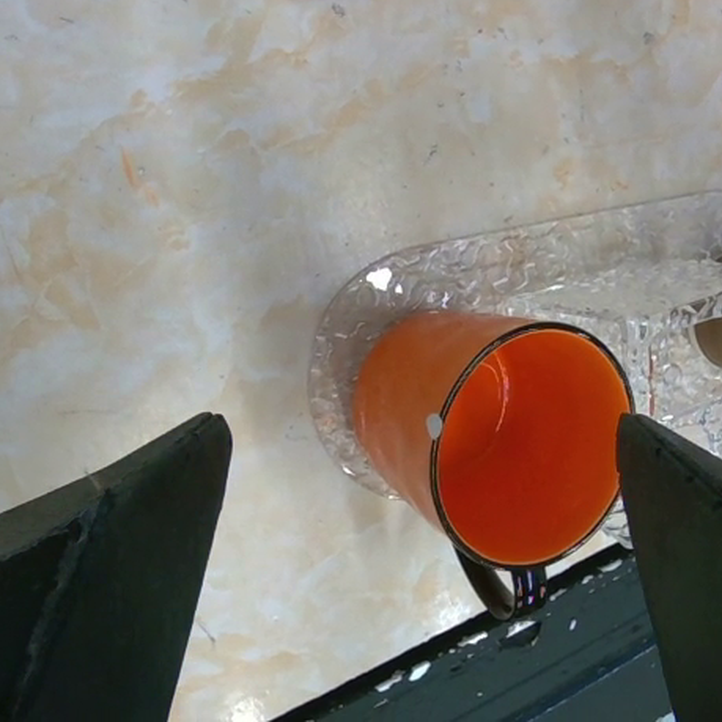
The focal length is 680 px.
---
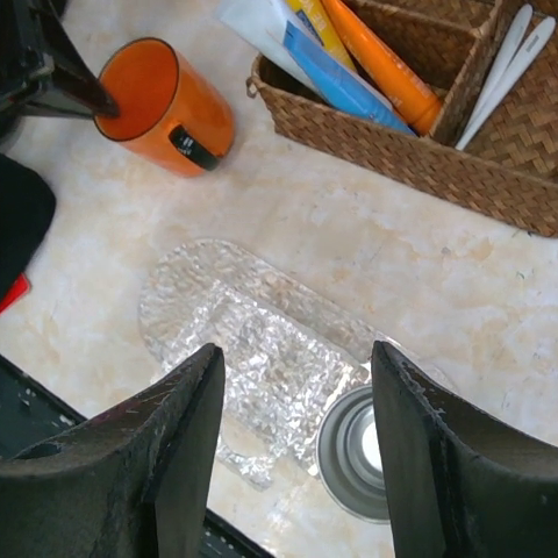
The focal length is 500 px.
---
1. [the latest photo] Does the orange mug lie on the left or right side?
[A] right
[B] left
[B] left
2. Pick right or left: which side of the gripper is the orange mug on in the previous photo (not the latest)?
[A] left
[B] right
[B] right
